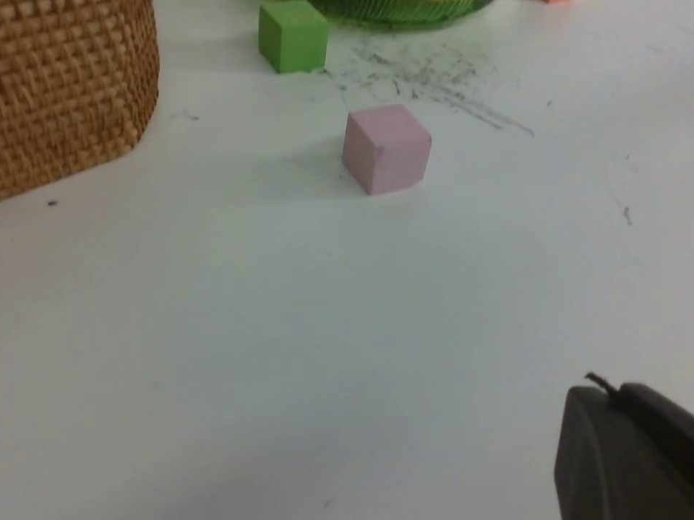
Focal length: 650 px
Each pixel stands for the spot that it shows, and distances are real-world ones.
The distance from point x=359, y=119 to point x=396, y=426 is 0.17 metres.
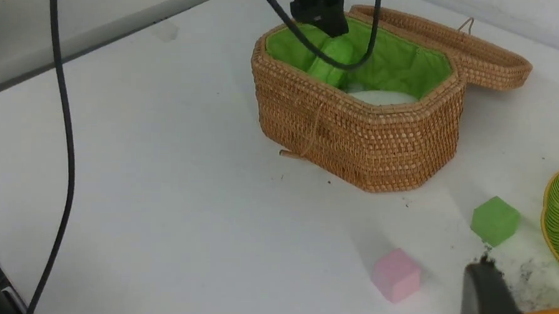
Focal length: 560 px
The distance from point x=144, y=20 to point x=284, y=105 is 0.60 metres.
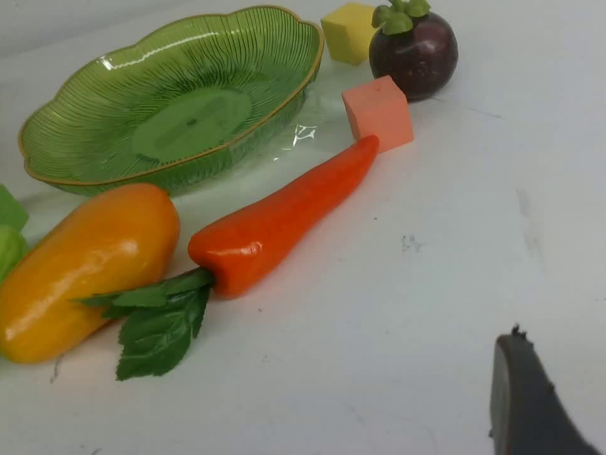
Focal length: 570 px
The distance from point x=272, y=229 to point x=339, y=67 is 0.23 metres.
